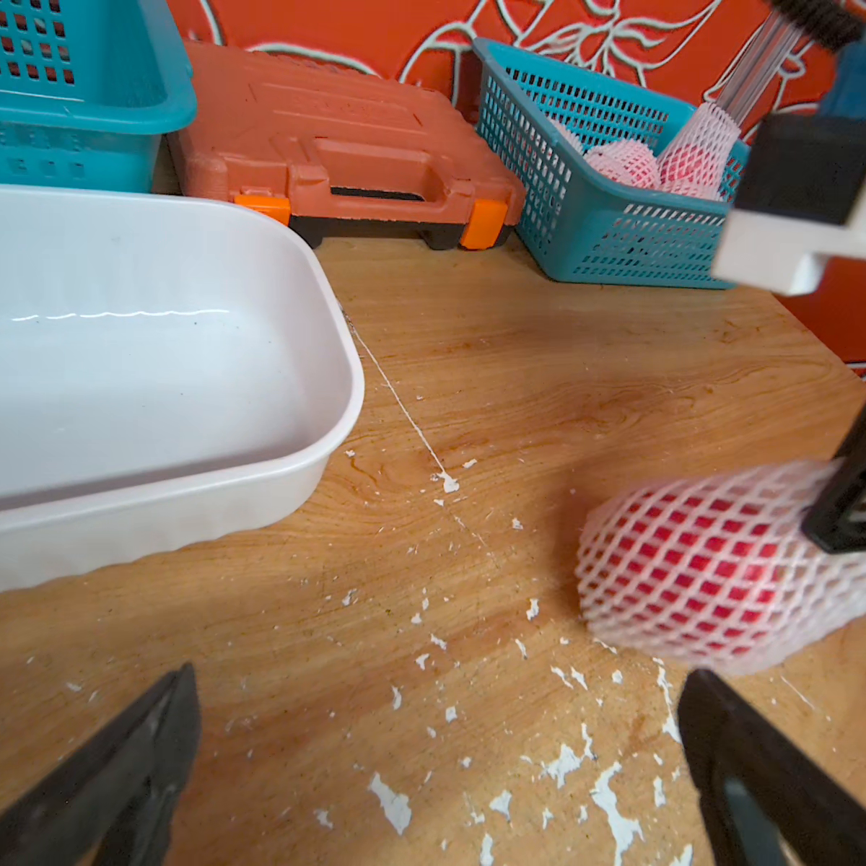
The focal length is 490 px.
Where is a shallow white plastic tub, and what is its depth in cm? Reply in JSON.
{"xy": [51, 383], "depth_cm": 23.3}
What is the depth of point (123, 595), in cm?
19.1
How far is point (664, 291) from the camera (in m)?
0.51
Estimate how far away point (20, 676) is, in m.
0.17
